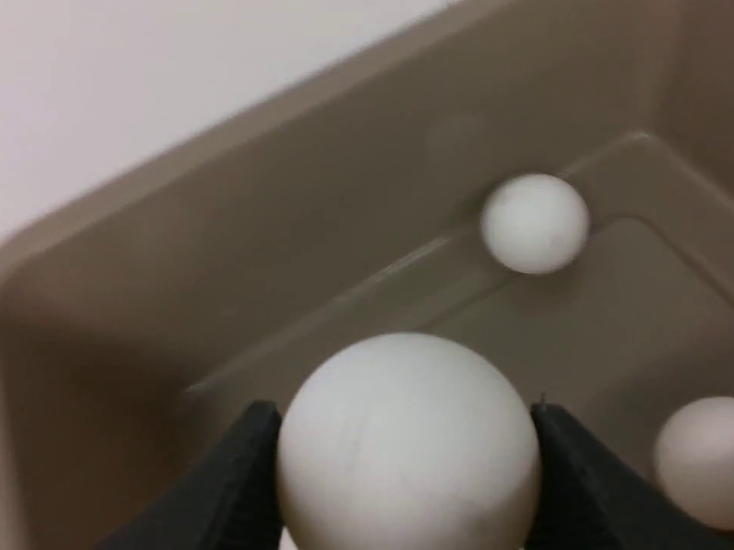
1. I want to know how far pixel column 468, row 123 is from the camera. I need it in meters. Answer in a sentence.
The estimated depth of pixel column 468, row 123 from the camera is 0.27 meters.
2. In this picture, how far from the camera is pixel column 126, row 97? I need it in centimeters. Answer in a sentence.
Relative to the camera, pixel column 126, row 97 sits at a depth of 22 centimeters.
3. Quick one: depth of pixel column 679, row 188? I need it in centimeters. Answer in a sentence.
From the lens, pixel column 679, row 188 is about 31 centimeters away.
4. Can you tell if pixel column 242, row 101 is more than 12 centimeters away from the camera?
Yep
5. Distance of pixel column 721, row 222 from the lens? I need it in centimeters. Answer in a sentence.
Measured from the camera, pixel column 721, row 222 is 29 centimeters away.
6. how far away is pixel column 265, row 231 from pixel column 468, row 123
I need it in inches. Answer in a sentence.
Pixel column 468, row 123 and pixel column 265, row 231 sit about 3 inches from each other.
